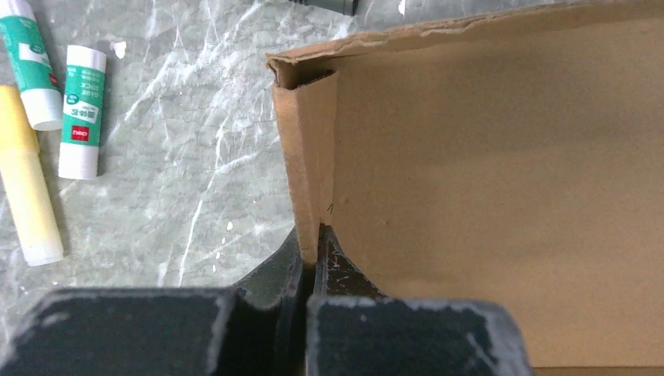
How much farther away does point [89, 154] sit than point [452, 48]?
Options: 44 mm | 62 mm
62 mm
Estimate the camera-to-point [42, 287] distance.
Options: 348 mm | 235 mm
235 mm
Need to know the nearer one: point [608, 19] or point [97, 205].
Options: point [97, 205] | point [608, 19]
point [608, 19]
